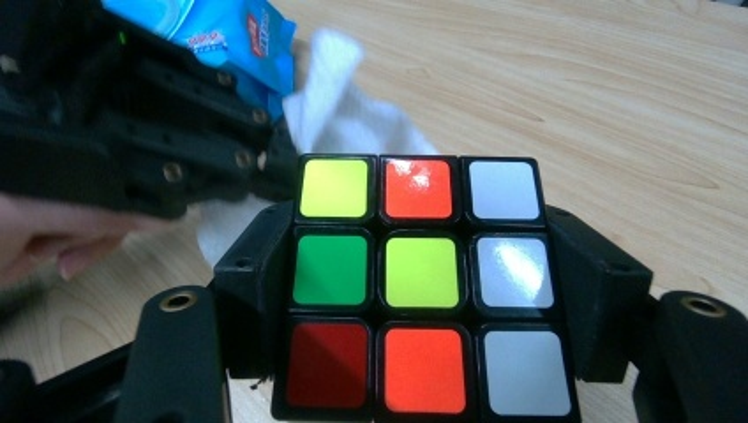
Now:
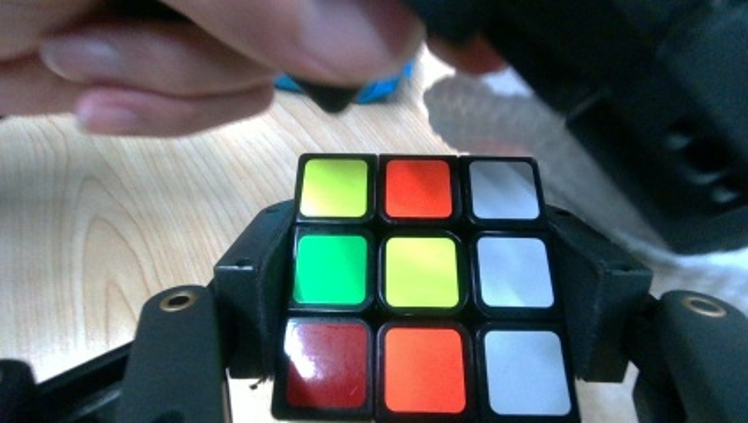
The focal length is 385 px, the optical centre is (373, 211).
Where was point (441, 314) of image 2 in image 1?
moved
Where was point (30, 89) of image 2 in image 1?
out of view
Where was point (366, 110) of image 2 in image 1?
hidden
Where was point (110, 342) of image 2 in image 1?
hidden
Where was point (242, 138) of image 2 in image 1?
hidden
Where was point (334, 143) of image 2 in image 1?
hidden
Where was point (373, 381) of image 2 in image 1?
moved
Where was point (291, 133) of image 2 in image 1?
hidden
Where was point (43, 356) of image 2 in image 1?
out of view
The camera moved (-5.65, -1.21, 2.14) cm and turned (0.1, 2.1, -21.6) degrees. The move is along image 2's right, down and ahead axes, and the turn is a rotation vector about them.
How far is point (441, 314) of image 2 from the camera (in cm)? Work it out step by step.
In image 1: it moved, so can't triangulate
Depth by eye ≈ 6.8 cm
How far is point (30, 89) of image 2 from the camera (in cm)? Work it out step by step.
In image 1: out of view, so can't triangulate
Depth by eye ≈ 9.2 cm
